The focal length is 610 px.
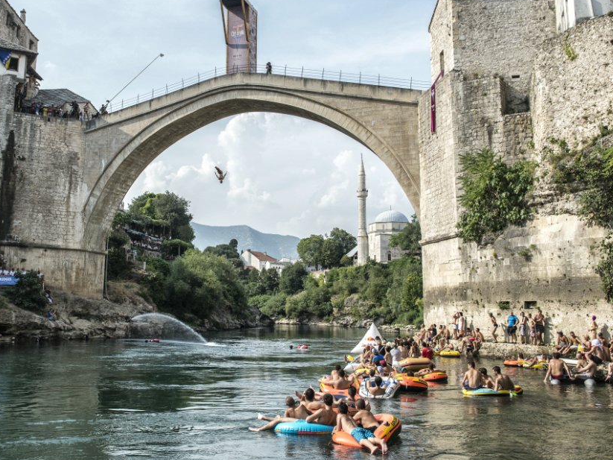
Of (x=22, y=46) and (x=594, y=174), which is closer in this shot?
(x=594, y=174)

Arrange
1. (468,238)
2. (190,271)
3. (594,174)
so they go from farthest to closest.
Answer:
(190,271), (468,238), (594,174)

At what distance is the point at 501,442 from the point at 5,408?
761 centimetres

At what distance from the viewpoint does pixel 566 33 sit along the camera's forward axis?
1615 cm

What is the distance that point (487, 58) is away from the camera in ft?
62.7

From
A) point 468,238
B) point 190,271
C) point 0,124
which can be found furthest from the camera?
point 190,271

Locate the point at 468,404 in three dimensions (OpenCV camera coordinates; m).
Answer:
(2.76, 2.98, 10.40)

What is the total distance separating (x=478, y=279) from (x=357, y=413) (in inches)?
408

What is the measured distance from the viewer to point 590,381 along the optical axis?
1214 cm

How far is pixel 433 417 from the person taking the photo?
30.8 ft

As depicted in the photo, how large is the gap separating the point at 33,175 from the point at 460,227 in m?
19.2

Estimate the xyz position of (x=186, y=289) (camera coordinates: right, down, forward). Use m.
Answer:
(-7.20, 3.58, 36.45)

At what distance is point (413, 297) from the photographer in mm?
43821

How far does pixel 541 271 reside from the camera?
1596 centimetres

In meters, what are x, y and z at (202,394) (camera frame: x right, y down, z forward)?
(-1.99, 3.16, 11.66)

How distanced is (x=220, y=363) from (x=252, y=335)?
17.6 metres

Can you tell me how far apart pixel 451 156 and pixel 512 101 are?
8.39ft

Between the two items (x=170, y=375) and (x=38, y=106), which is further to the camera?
(x=38, y=106)

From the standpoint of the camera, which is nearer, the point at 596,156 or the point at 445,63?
the point at 596,156

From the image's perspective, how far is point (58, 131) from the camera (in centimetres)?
2765

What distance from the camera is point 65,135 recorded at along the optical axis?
1094 inches

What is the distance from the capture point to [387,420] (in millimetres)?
7758

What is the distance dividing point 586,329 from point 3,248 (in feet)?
75.7
